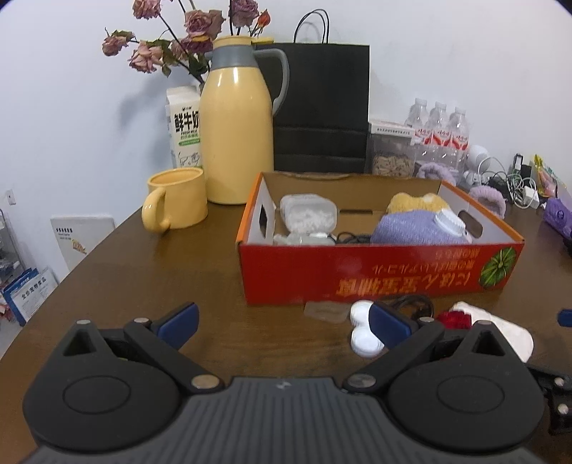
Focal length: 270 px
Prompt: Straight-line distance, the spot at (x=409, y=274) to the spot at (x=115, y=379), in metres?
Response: 0.243 m

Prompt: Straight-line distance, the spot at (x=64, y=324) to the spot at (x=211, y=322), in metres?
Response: 0.177 m

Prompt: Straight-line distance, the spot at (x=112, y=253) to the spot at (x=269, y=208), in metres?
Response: 0.250 m

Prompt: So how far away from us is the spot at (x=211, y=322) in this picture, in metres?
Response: 0.234 m

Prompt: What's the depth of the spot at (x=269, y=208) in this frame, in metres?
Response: 0.400 m

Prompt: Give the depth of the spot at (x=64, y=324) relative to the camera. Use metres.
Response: 0.209 m

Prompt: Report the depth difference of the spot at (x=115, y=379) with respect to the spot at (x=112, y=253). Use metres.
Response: -0.285 m

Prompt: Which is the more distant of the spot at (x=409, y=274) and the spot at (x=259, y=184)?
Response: the spot at (x=259, y=184)

